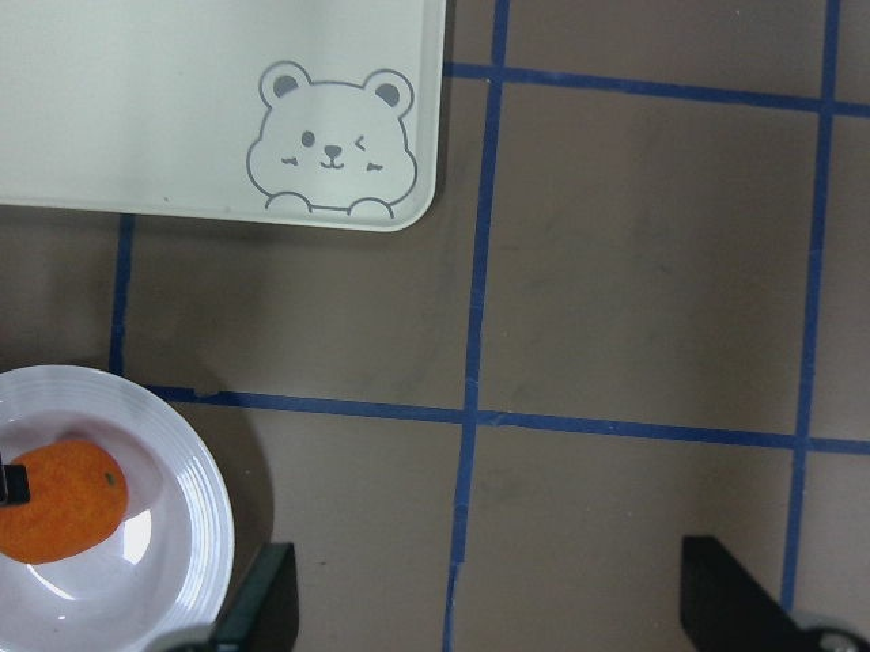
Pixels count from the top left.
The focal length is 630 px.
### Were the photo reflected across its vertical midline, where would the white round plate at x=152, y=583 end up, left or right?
right

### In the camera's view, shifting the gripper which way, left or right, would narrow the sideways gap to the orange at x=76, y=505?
left

